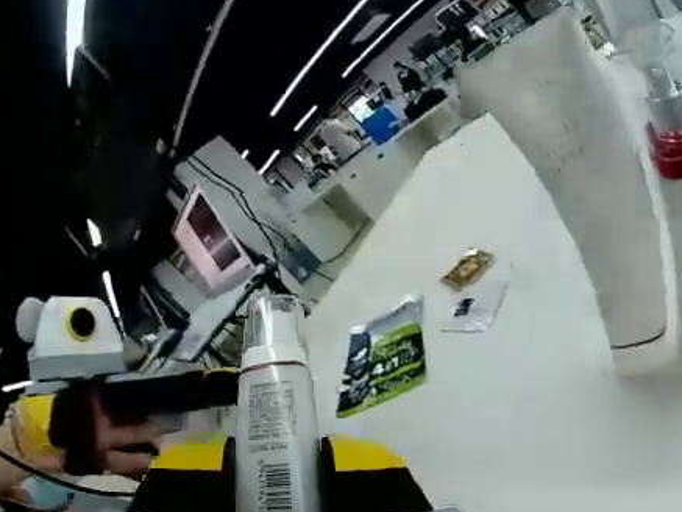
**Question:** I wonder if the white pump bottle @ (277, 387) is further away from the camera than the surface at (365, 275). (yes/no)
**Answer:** No.

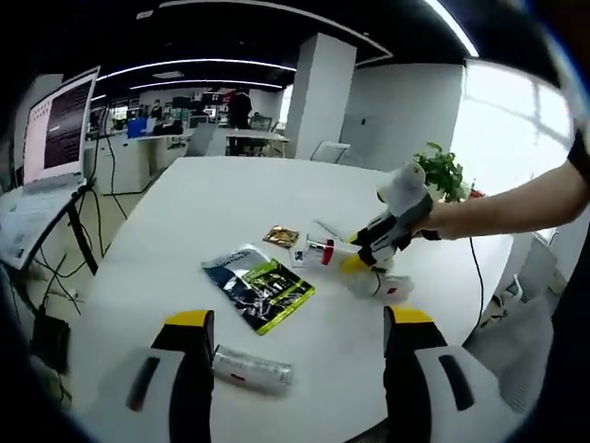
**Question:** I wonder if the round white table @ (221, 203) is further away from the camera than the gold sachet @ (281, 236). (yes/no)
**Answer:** Yes.

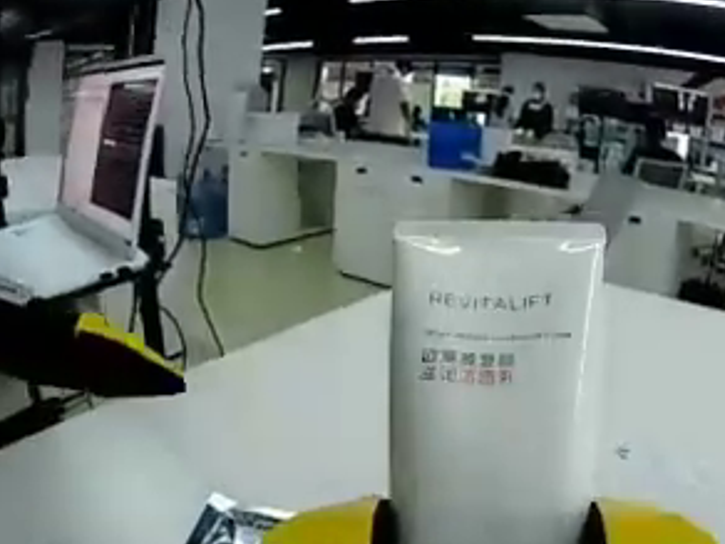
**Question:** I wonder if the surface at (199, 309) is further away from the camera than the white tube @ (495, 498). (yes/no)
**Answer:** Yes.

